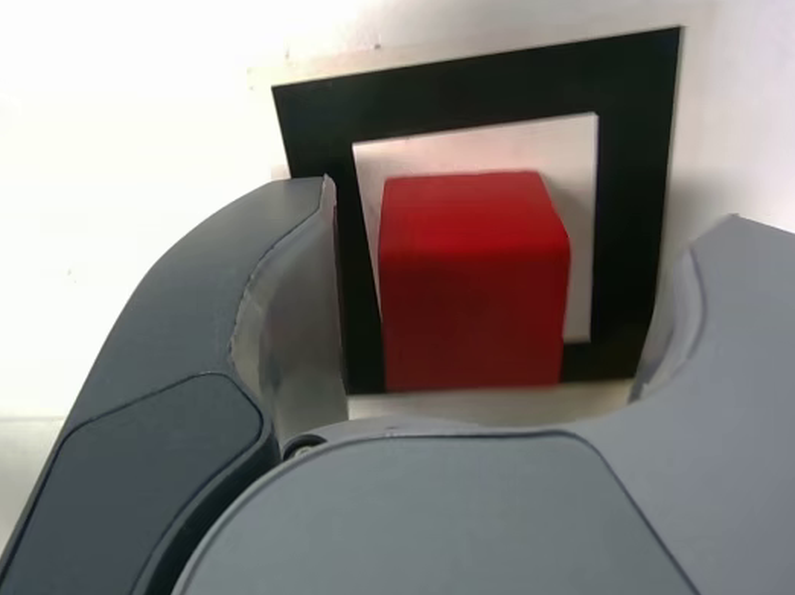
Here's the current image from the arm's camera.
The red cube at pixel (472, 244) measures 3.9 centimetres across.
